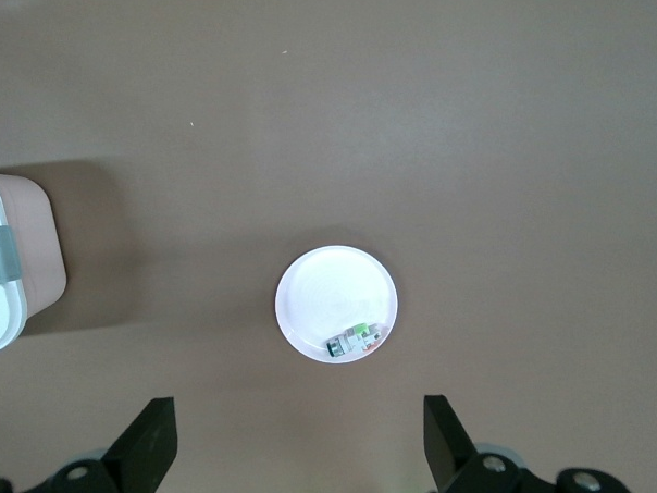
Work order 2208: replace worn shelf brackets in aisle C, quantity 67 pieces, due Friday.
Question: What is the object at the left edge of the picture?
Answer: A pale container with a blue-grey clasp

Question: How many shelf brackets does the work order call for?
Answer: 67 pieces

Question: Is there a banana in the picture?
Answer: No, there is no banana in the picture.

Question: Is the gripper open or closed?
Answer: It is open.

Question: Work out which of the spot at column 510, row 480 and the spot at column 494, row 187 is closer to the camera. Tell me briefly.
Answer: That's the spot at column 510, row 480.

Question: Does the point at column 310, row 287 fall at a range of less than 26 centimetres from the camera?
Answer: Nope

